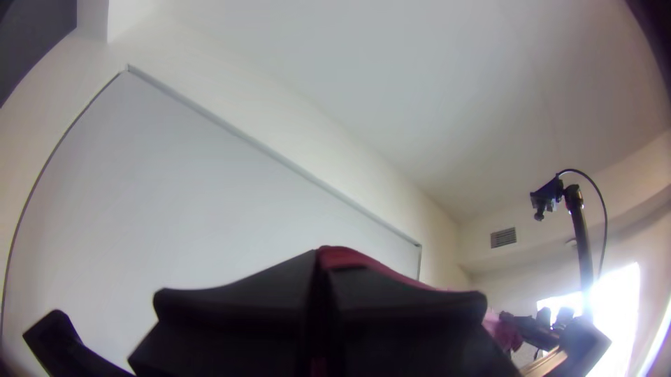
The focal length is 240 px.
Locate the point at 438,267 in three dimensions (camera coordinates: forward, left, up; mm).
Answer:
(1441, -815, -503)

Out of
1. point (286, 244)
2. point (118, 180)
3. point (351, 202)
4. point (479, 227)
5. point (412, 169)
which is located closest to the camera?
point (118, 180)

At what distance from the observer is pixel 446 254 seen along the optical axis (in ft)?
5.038

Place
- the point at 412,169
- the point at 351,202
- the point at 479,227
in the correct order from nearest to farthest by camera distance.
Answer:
the point at 351,202 → the point at 412,169 → the point at 479,227

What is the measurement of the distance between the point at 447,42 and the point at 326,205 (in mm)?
860

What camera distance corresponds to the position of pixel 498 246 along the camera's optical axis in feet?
4.687

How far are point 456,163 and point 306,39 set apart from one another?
1.040 metres

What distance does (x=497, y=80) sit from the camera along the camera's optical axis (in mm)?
763

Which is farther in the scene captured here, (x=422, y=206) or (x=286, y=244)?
(x=422, y=206)

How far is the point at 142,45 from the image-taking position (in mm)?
671

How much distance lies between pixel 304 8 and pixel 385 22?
31.3 cm

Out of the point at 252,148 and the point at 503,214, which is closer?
the point at 252,148

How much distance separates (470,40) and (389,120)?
562 millimetres

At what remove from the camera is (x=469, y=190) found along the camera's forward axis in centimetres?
138.8

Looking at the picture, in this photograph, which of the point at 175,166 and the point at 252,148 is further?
the point at 252,148

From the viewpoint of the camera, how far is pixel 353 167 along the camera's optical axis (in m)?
1.165

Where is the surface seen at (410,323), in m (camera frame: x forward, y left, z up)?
(0.037, -0.017, -0.024)

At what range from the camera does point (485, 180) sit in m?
1.284

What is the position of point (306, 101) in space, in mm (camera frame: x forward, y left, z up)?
(1096, 58, 439)

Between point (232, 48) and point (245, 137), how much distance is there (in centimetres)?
45.2

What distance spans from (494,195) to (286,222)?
4.749 ft

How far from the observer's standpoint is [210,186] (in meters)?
0.766

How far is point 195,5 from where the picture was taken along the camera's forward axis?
70.9 centimetres
